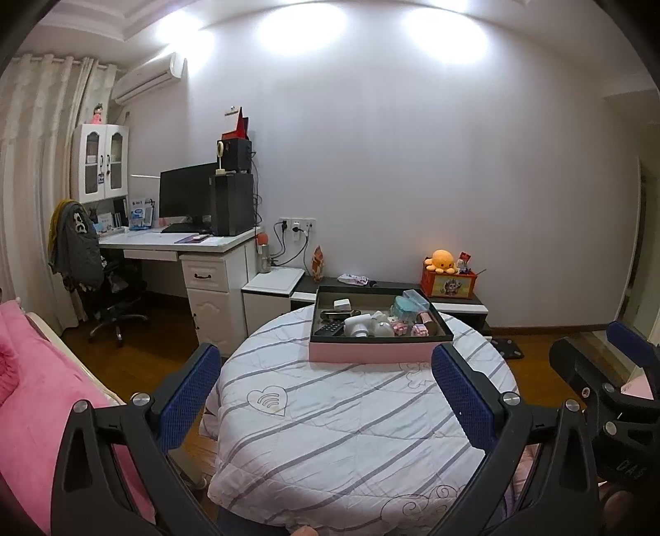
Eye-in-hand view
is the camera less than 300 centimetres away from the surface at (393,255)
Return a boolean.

true

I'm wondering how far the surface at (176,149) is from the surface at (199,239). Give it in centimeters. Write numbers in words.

ninety-seven centimetres

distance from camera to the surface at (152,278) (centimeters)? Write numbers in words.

two hundred six centimetres

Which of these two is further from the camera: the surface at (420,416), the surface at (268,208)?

the surface at (268,208)

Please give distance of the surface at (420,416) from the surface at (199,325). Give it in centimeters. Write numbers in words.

one hundred forty-four centimetres

